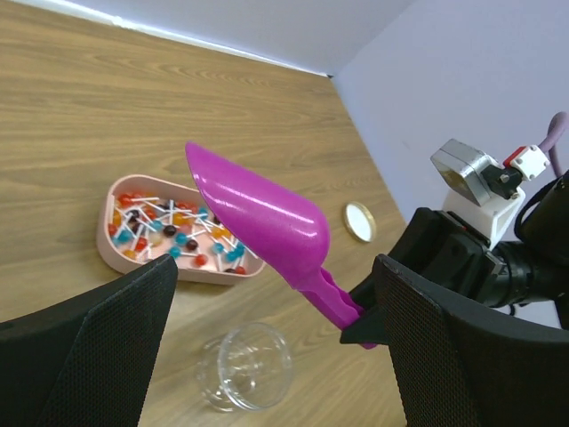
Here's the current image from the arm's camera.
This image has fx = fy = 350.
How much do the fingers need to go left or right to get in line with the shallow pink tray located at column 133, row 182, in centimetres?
left: 15.9
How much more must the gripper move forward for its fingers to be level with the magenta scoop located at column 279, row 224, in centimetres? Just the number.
4.5
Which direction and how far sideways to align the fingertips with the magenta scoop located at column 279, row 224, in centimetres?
right: 0.2
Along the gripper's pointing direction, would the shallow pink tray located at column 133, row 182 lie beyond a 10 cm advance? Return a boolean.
true
